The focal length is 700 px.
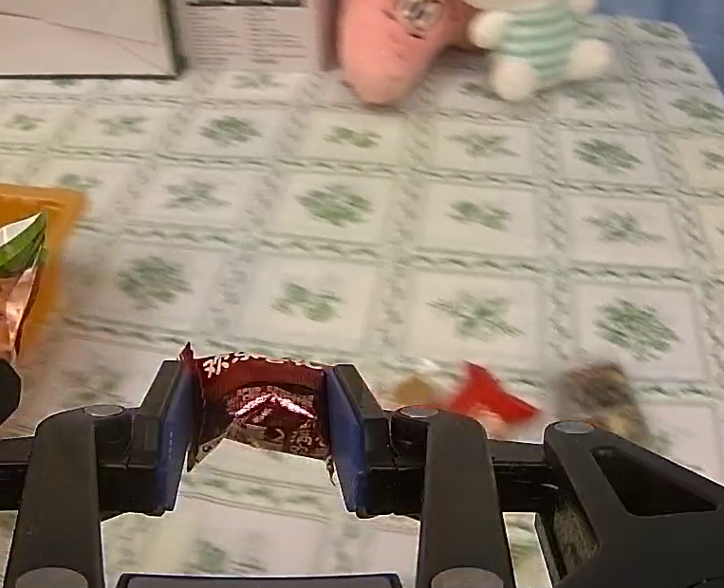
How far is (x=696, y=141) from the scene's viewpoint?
54.1 centimetres

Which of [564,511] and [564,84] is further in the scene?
[564,84]

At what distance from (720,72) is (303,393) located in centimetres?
83.5

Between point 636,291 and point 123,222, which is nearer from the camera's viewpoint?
point 636,291

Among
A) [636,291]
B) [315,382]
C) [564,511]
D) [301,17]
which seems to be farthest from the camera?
[301,17]

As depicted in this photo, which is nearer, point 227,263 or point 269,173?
point 227,263

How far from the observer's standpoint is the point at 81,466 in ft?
0.260

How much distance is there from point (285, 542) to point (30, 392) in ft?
0.585

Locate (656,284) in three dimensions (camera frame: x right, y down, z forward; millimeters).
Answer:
(191, -2, 432)

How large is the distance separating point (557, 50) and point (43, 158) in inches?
17.52

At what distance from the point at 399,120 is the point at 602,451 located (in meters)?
0.504

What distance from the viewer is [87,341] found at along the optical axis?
40.9 centimetres

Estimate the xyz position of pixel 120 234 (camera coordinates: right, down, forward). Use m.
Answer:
(-0.168, -0.040, 0.476)

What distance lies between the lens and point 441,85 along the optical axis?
60.7 cm

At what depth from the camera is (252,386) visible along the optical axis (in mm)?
139

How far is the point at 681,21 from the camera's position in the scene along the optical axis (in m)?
0.737

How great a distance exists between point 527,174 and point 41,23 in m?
0.472

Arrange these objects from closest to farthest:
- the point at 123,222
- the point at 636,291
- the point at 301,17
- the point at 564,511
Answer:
the point at 564,511 → the point at 636,291 → the point at 123,222 → the point at 301,17

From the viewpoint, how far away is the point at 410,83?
0.577m

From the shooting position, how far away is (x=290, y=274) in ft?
1.467

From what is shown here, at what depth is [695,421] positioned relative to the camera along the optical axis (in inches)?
14.23

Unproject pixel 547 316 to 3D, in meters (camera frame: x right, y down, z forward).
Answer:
(0.113, 0.015, 0.421)

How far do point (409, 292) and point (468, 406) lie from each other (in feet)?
0.356
